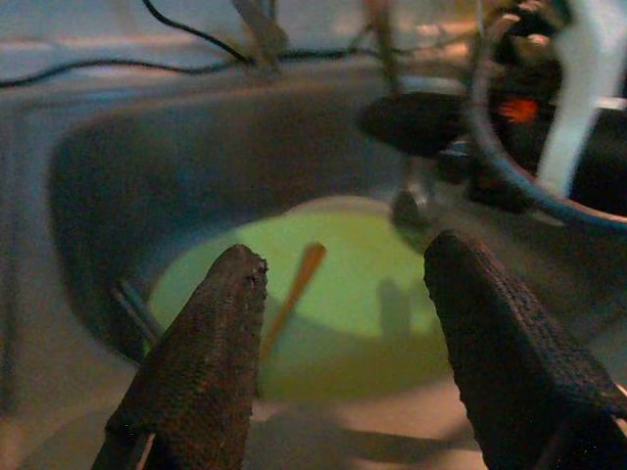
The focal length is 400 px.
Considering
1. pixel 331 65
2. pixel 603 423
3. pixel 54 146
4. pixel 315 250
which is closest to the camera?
pixel 603 423

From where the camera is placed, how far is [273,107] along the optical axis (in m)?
0.45

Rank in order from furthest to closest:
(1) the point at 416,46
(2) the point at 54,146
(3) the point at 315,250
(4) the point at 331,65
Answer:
(1) the point at 416,46, (4) the point at 331,65, (3) the point at 315,250, (2) the point at 54,146

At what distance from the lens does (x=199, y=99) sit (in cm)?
40.3

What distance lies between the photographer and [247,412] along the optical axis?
0.08m

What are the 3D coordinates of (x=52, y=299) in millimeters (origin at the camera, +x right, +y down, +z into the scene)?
(-101, 23, 152)

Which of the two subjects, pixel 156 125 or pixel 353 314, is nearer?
pixel 353 314

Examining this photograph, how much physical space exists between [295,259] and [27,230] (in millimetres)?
207

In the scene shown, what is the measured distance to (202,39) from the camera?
17.62 inches

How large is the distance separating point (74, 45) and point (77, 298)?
35.0cm

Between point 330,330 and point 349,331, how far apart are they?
0.57 inches

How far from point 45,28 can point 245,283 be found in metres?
0.44

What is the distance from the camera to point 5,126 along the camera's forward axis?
30.4 centimetres

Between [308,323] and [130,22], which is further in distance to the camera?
[130,22]

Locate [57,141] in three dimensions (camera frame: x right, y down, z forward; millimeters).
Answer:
(-194, -74, 296)

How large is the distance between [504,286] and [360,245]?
11.19 inches

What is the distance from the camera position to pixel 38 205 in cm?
21.8

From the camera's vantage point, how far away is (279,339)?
307 mm

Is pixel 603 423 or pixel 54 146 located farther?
pixel 54 146

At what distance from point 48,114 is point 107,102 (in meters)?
0.05

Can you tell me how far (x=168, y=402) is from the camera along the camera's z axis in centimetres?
5.9

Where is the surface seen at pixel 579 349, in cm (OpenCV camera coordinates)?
(4.3, 1.8, 6.3)

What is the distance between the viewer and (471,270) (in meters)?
0.08
